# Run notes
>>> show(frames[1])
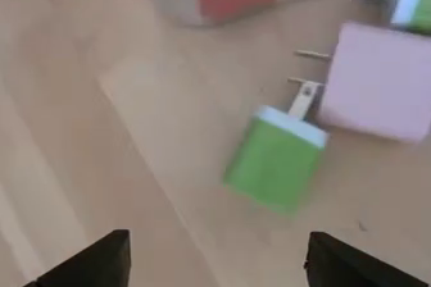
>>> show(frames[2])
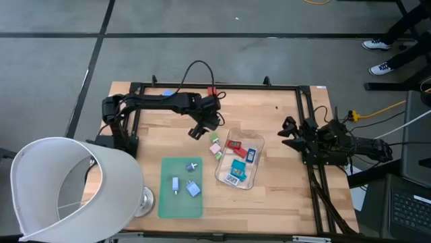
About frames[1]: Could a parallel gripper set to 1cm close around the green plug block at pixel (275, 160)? Nope
